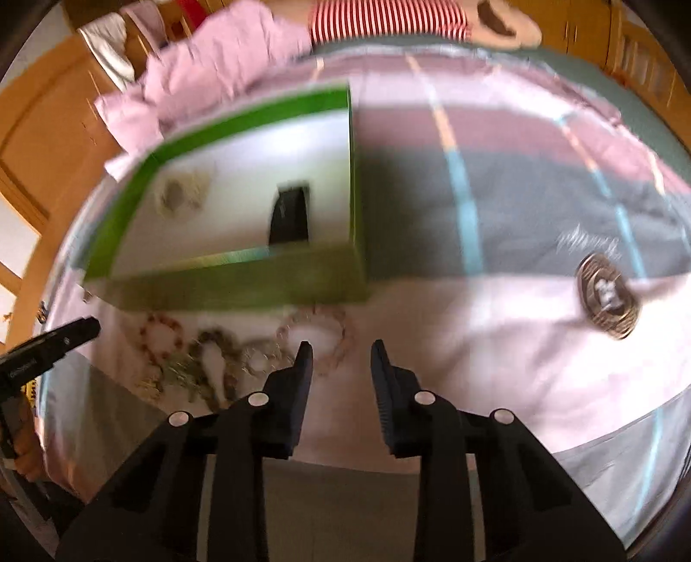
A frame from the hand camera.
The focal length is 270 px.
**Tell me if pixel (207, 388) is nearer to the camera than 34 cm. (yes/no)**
Yes

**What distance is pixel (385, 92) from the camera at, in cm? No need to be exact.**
Approx. 33 cm

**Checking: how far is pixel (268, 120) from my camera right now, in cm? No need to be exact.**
Approx. 25 cm

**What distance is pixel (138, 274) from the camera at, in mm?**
Approx. 146 mm

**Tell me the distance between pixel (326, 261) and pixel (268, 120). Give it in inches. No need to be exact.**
Approx. 8 in

